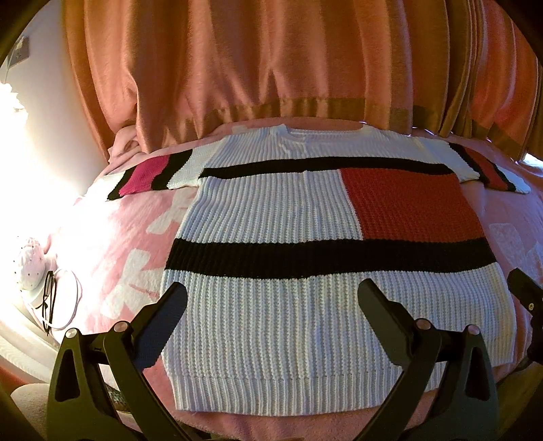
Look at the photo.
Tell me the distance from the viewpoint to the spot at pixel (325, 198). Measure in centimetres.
28.3 centimetres

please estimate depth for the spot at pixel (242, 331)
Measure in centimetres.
17.5 centimetres

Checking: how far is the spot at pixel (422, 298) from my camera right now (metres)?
0.166 metres

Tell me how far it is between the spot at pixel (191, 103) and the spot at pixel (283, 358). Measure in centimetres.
58.2 centimetres

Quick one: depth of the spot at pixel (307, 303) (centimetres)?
18.7 centimetres

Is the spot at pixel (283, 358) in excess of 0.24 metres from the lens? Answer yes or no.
no

